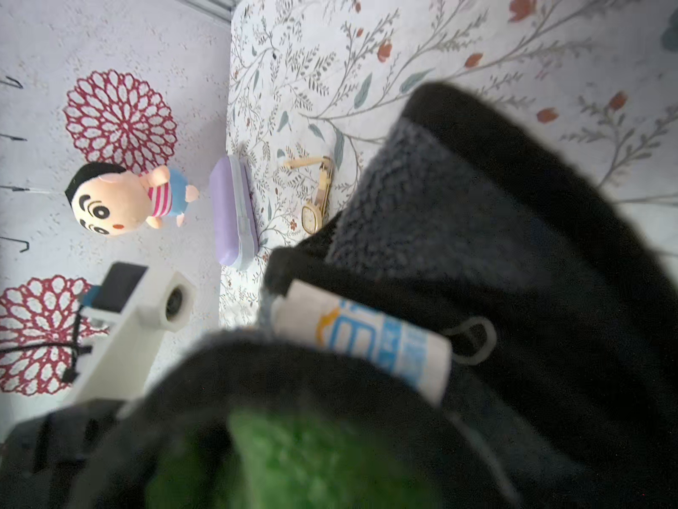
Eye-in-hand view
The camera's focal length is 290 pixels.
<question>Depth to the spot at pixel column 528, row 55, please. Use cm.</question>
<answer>17.4cm.</answer>
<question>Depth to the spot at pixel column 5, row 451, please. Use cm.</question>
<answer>9.5cm.</answer>
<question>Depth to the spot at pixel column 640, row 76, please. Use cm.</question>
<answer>14.3cm.</answer>
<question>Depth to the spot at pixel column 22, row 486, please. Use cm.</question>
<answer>9.1cm.</answer>
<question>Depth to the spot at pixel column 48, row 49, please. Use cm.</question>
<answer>40.0cm.</answer>
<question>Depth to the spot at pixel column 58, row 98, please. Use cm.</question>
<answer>41.8cm.</answer>
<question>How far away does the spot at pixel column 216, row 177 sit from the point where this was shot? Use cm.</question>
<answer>45.8cm.</answer>
